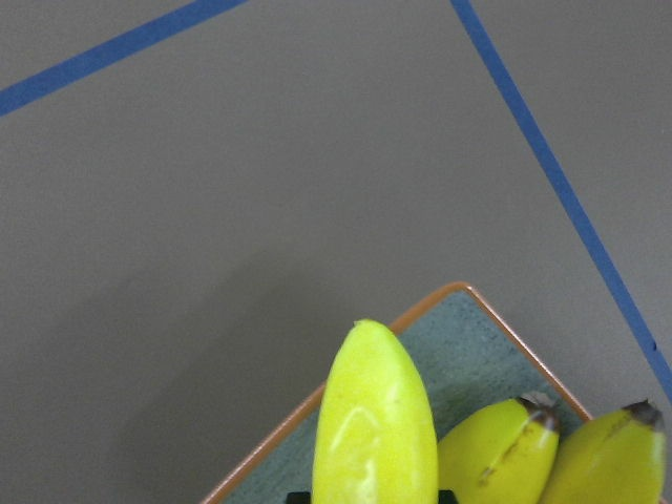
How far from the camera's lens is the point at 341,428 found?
0.147m

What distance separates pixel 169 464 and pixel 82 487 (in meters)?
0.037

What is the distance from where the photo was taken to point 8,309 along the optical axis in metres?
0.210

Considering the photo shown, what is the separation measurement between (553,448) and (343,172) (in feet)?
0.493

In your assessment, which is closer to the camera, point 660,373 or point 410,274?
point 410,274

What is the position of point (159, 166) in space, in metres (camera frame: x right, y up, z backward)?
(-0.082, 0.041, -0.225)

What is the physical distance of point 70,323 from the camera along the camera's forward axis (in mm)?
215

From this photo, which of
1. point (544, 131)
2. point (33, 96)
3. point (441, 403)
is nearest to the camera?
point (441, 403)

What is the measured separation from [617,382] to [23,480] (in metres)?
0.298

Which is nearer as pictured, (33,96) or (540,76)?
(33,96)

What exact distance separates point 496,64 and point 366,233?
0.386 ft

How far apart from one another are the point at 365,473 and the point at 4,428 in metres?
0.166

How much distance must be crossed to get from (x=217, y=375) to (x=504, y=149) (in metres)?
0.187

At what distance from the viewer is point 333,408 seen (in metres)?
0.152

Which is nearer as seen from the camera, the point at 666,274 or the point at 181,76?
the point at 181,76

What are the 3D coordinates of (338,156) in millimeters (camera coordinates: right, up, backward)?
(1, 48, -243)

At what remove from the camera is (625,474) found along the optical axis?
0.564ft

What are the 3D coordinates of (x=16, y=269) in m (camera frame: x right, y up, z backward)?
(-0.139, -0.007, -0.211)

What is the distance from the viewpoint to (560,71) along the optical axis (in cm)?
27.1

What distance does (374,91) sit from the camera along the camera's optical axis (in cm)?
24.8

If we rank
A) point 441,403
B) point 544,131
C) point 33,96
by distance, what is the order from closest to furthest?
point 441,403, point 33,96, point 544,131

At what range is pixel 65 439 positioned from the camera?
21.2 cm

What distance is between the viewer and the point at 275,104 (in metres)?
0.238
